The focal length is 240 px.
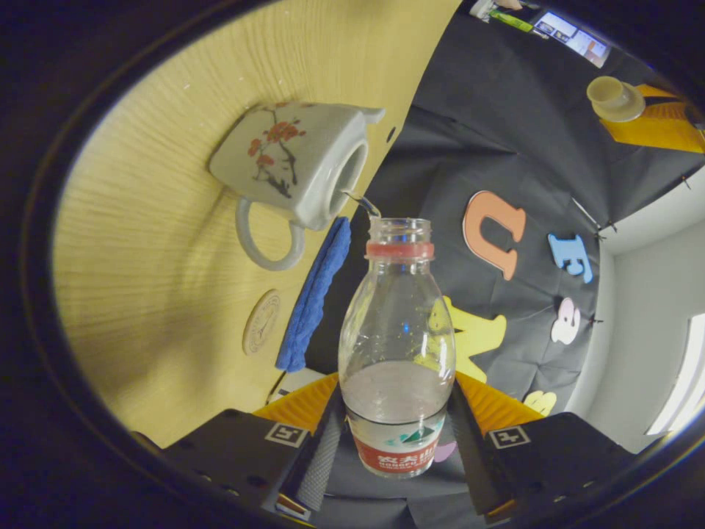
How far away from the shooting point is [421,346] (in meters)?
0.092

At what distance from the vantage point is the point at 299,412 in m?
0.088

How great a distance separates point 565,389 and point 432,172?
1332 millimetres

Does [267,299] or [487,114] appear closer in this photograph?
[267,299]

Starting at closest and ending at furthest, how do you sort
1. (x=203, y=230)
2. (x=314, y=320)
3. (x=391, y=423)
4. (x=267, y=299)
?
(x=391, y=423), (x=203, y=230), (x=267, y=299), (x=314, y=320)

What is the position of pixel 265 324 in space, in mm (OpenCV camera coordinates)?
(-136, 100, 336)

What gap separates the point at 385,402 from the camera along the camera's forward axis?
9.1 centimetres

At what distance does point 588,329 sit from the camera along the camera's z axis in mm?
746

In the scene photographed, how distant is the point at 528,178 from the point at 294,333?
1193mm

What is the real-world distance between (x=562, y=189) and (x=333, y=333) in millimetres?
1360

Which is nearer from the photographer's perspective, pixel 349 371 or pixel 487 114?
pixel 349 371

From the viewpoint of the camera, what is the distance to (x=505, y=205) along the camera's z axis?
2.676ft

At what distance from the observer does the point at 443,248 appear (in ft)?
2.430

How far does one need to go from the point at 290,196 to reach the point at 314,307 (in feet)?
1.491

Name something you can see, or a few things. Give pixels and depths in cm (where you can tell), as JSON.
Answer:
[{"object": "white flowered teapot", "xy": [294, 162], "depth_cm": 9.8}, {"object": "teapot lid", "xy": [612, 99]}, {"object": "clear water bottle", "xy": [398, 331]}]

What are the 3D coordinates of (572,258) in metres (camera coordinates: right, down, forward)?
(1.113, -0.041, 0.831)

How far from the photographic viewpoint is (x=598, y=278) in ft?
2.759

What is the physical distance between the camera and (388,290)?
0.331 ft
